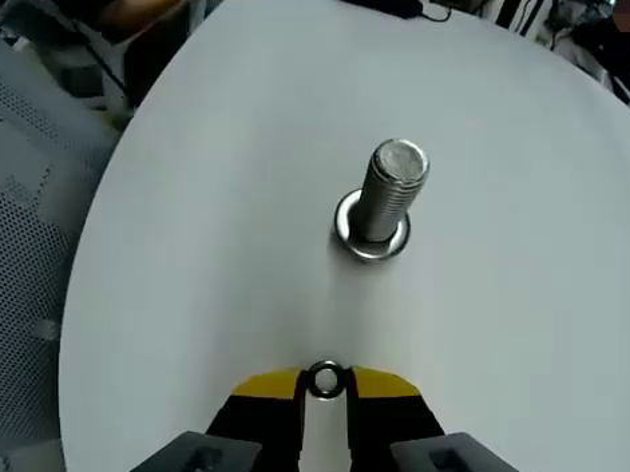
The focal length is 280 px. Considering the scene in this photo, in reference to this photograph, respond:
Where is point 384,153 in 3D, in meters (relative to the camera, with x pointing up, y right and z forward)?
(0.026, 0.022, 0.084)

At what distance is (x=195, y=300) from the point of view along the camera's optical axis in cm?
13.4

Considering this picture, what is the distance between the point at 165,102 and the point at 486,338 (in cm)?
27.6

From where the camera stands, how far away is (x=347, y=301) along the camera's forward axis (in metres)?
0.135

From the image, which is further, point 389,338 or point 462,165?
point 462,165

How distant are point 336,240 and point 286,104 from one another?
0.341 feet

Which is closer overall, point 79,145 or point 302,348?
point 302,348

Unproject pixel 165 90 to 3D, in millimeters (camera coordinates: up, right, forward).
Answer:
(125, -127, 193)

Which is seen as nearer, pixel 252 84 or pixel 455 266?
pixel 455 266

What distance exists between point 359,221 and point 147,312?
120mm

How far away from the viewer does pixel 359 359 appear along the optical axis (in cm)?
12.5

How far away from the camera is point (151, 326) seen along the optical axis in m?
0.128

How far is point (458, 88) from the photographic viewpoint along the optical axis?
0.195 meters

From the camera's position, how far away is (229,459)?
0.047 metres

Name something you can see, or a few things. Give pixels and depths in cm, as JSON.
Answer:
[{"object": "white table", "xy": [535, 260], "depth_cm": 14.2}]

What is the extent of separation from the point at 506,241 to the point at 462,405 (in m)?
0.101

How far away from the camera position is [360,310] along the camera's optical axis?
13.3 cm

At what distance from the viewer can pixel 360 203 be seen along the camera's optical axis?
110 millimetres
